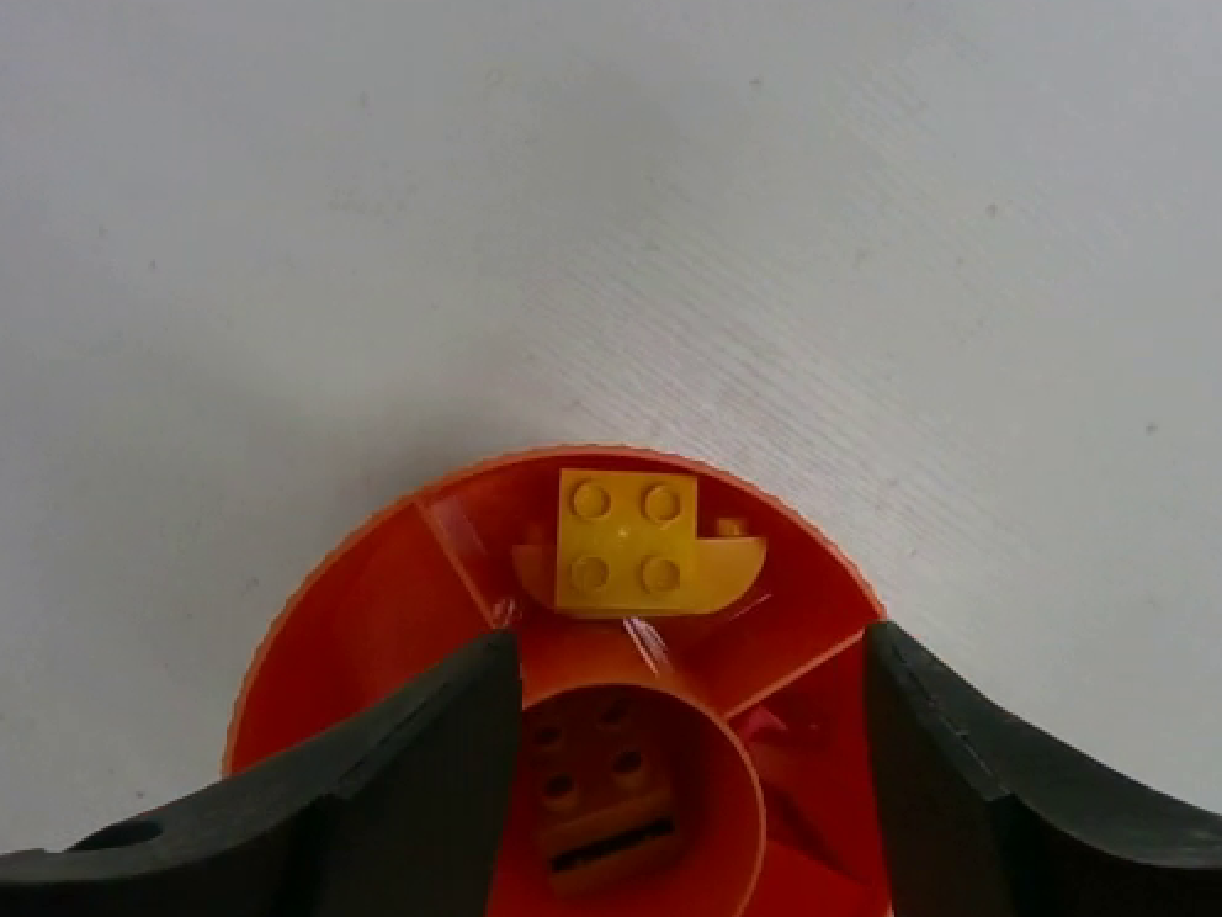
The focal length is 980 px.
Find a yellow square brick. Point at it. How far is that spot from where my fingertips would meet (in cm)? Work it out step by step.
Where the fingertips would meet: pixel (690, 648), depth: about 14.9 cm
Yellow square brick: pixel (629, 526), depth: about 22.0 cm
Ahead = object depth - fingertip depth = 22.0 - 14.9 = 7.1 cm
Right of the fingertips: about -1.6 cm
Down from the fingertips: about -1.8 cm
Straight-line distance = sqrt(ahead^2 + right^2 + down^2) = sqrt(7.1^2 + (-1.6)^2 + (-1.8)^2) = 7.5 cm
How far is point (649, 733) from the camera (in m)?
0.22
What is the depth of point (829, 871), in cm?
22.3
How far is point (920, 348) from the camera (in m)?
0.31
